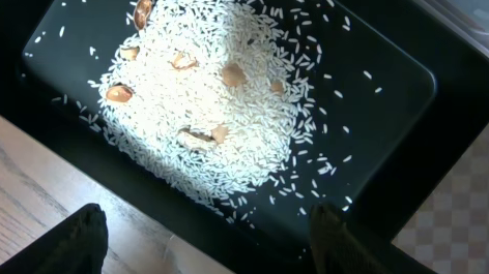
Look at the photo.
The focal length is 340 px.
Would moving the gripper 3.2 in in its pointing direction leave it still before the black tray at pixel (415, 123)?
Yes
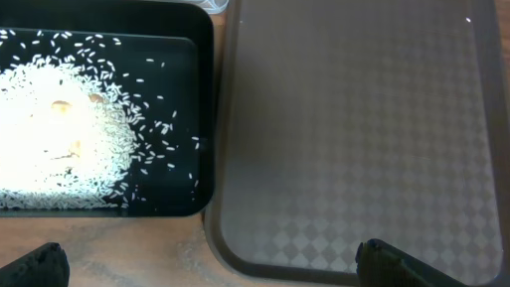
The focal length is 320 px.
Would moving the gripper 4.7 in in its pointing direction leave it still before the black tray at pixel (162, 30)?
Yes
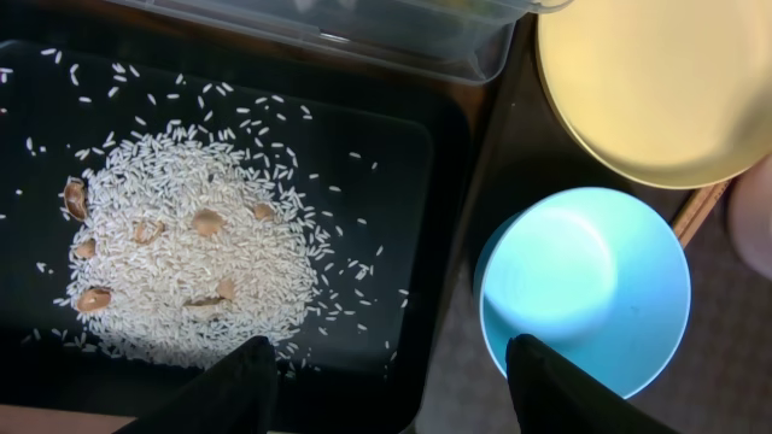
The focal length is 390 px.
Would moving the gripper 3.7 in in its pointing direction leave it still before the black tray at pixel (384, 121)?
Yes
